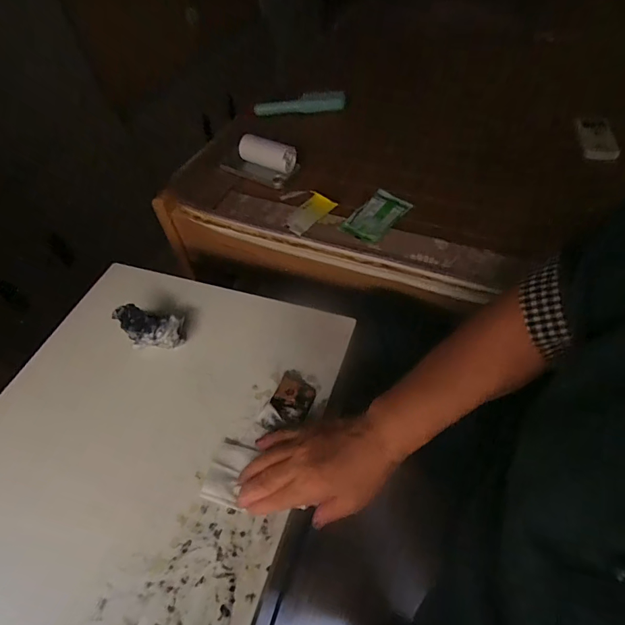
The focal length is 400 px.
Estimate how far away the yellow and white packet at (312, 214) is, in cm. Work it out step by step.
Edge pixels: (289, 231), (327, 197)
Actual span ~ 8.0 cm
Span in pixels = sqrt((327 - 289)**2 + (231 - 197)**2) = 51 px
Distance = focal length * actual span / span in pixels = 400 * 8.0 / 51 = 62.7 cm
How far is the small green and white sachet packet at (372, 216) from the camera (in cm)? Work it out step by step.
Edge pixels: (341, 227), (412, 205)
Actual span ~ 11.9 cm
Span in pixels = sqrt((412 - 341)**2 + (227 - 205)**2) = 74 px
Distance = focal length * actual span / span in pixels = 400 * 11.9 / 74 = 64.3 cm
